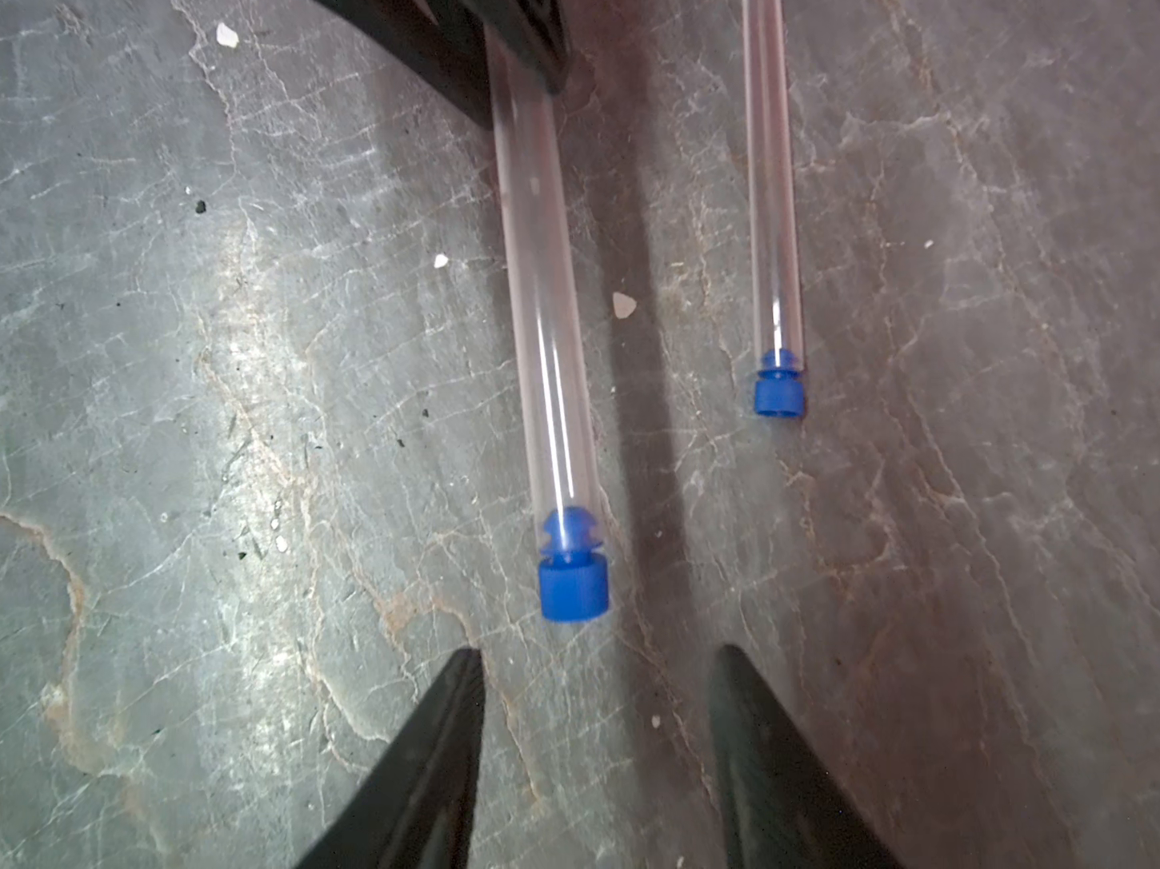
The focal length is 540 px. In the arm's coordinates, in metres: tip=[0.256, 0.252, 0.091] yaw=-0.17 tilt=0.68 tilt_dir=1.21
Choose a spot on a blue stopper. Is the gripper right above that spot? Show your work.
Blue stopper: pixel (574, 571)
Going straight down, the gripper lands at: (556, 605)
Error right in the image ≈ -0.002 m
Error up in the image ≈ 0.017 m
Image right, in the arm's axes = (cos(yaw), sin(yaw)) = (cos(-0.17), sin(-0.17)) = (0.986, -0.169)
Image up, in the arm's axes = (-sin(yaw), cos(yaw)) = (0.169, 0.986)
Move = error right × image right + error up × image up = -0.002 × (0.986, -0.169) + 0.017 × (0.169, 0.986) = (0.001, 0.017) m
New position = tip + move = (0.256, 0.252) + (0.001, 0.017) = (0.257, 0.269) m
Length of the move = √(0.001² + 0.017²) = 0.017 m
Lined up (within 0.02 m)? 0.017 < 0.02, so yes
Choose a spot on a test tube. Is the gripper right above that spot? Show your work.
Test tube: pixel (771, 197)
Going straight down, the gripper lands at: (556, 605)
Error right in the image ≈ 0.075 m
Error up in the image ≈ 0.132 m
Image right, in the arm's axes = (cos(yaw), sin(yaw)) = (cos(-0.17), sin(-0.17)) = (0.986, -0.169)
Image up, in the arm's axes = (-sin(yaw), cos(yaw)) = (0.169, 0.986)
Move = error right × image right + error up × image up = 0.075 × (0.986, -0.169) + 0.132 × (0.169, 0.986) = (0.096, 0.117) m
New position = tip + move = (0.256, 0.252) + (0.096, 0.117) = (0.352, 0.369) m
Length of the move = √(0.096² + 0.117²) = 0.151 m
Lined up (within 0.02 m)? 0.151 ≥ 0.02, so no
